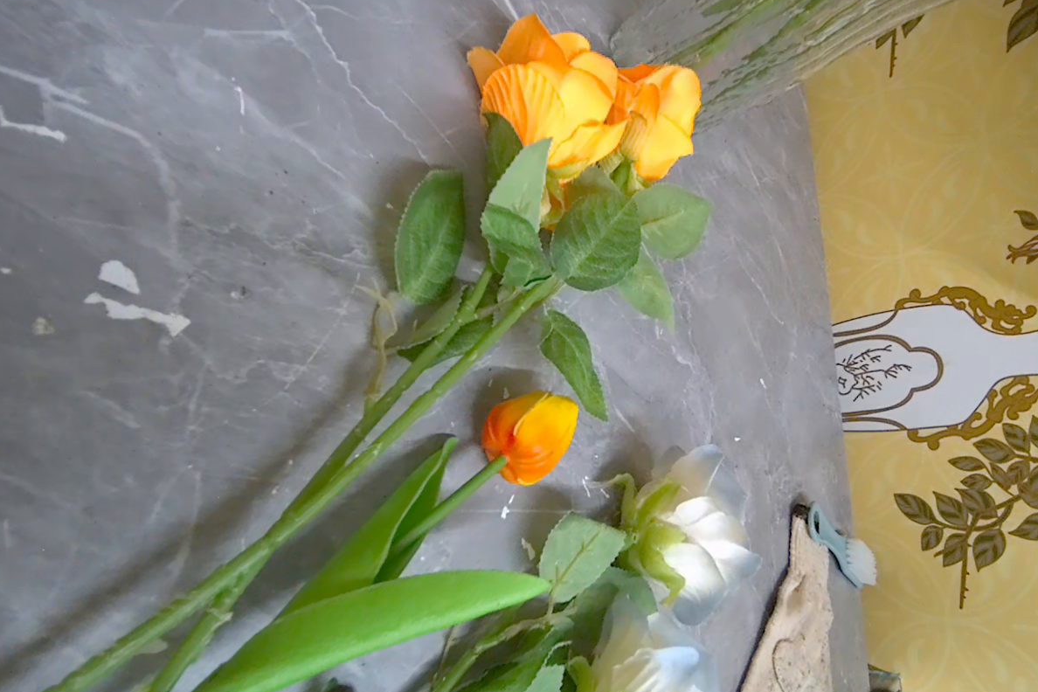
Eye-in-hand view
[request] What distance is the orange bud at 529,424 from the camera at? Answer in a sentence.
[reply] The estimated depth of the orange bud at 529,424 from the camera is 9.3 inches.
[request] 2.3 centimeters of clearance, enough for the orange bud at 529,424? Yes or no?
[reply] No
